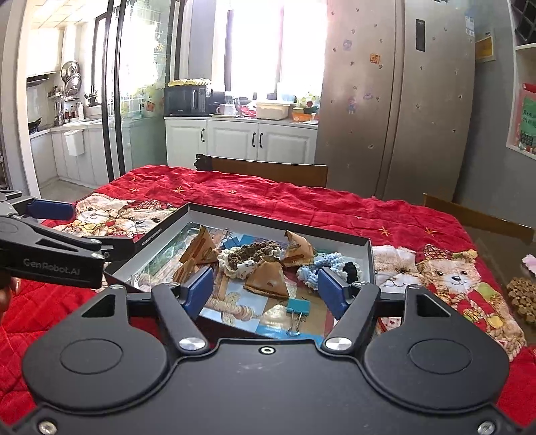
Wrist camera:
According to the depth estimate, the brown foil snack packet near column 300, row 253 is 33 centimetres from the camera.
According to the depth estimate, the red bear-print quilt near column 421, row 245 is 41 centimetres from the camera.
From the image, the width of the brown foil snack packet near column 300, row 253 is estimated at 4 centimetres.
